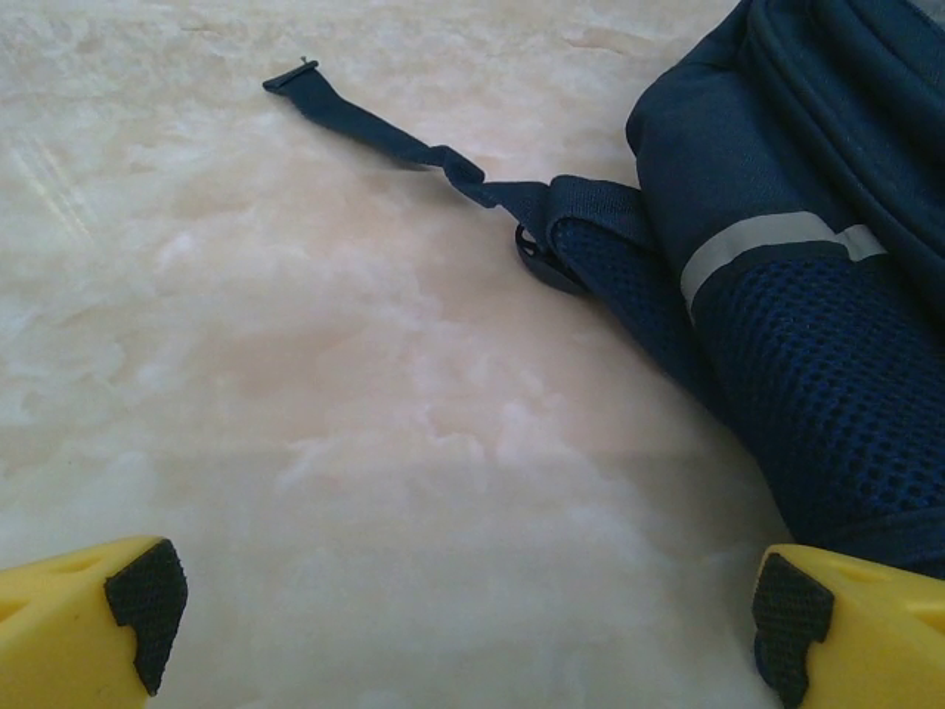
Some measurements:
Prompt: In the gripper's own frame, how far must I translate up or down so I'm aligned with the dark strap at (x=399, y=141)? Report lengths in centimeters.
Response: up 4.7 centimetres

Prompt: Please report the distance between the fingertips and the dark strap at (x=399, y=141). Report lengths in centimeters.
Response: 20.3 centimetres

